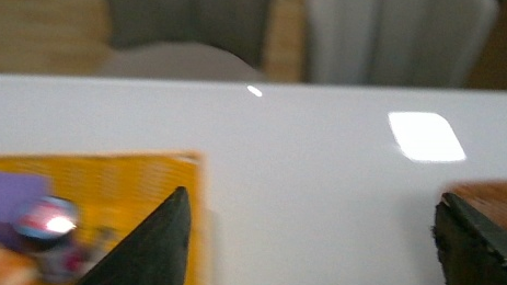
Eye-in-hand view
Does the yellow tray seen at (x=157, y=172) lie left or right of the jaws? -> Left.
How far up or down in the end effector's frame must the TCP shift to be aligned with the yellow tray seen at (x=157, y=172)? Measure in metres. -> Shift 0.212 metres down.
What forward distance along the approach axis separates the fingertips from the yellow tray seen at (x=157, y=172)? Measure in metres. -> Something like 0.287 metres.
